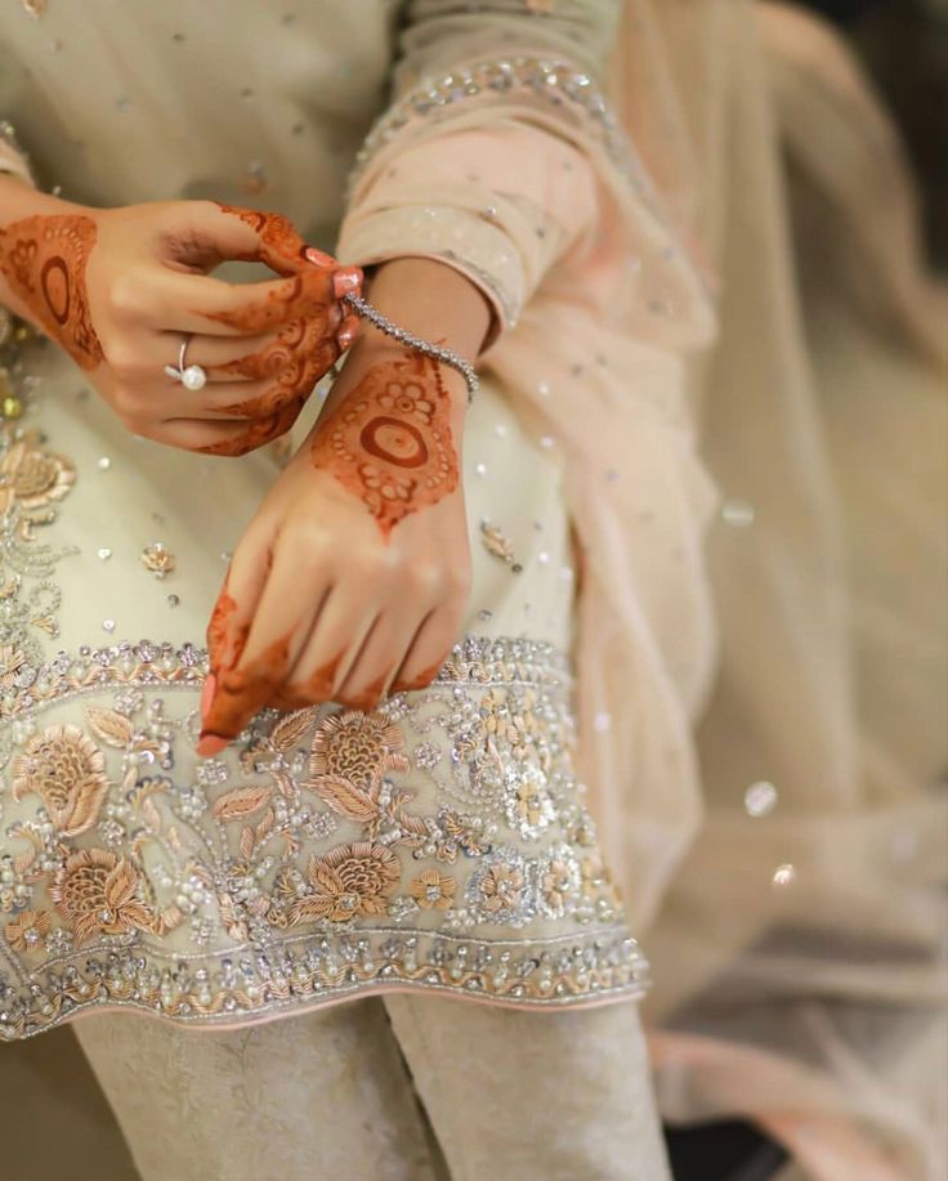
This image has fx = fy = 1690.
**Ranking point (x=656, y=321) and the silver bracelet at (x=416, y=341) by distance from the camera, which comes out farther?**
point (x=656, y=321)

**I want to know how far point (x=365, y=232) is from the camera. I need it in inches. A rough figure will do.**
27

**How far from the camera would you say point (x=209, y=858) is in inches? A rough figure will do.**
25

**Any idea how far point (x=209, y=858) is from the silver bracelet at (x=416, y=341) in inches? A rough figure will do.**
8

